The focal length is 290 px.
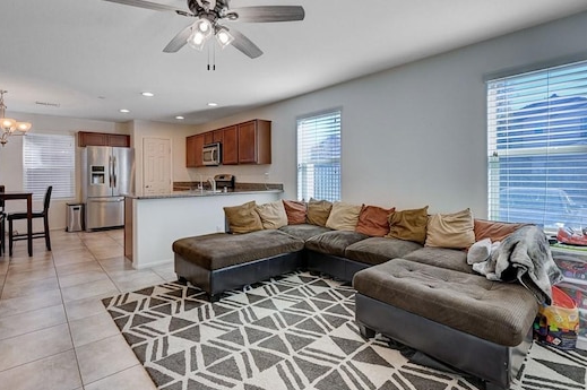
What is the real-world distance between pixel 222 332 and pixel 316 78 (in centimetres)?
330

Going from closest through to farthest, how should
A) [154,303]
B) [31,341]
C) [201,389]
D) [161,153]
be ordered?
[201,389], [31,341], [154,303], [161,153]

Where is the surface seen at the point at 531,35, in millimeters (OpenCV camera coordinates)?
(2182, -1483, 2758)

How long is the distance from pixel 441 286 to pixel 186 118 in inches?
248

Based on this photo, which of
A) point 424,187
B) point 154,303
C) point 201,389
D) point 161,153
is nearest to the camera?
point 201,389

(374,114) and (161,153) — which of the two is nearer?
(374,114)

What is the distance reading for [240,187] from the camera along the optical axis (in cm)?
631

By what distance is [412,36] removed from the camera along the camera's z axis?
2.83m

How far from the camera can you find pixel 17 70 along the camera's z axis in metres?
3.31

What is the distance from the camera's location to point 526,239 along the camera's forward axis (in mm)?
2168

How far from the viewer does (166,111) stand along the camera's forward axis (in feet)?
19.3

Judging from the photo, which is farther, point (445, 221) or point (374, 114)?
point (374, 114)

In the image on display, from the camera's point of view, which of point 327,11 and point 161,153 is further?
point 161,153

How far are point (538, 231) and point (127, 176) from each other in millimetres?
7307

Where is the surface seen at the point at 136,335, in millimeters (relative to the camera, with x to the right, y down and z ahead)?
(-1224, 1076, 2282)

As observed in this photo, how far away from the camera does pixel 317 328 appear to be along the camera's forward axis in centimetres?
245

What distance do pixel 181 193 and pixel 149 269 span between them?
3.58 feet

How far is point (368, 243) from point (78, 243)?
16.6ft

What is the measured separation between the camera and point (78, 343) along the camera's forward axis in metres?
2.16

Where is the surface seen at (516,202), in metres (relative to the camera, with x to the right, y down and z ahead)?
(2.14, 0.06, 2.98)

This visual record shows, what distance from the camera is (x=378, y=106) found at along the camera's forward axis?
3.91 metres

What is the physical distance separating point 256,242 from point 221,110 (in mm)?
3643

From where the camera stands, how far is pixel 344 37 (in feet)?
9.17
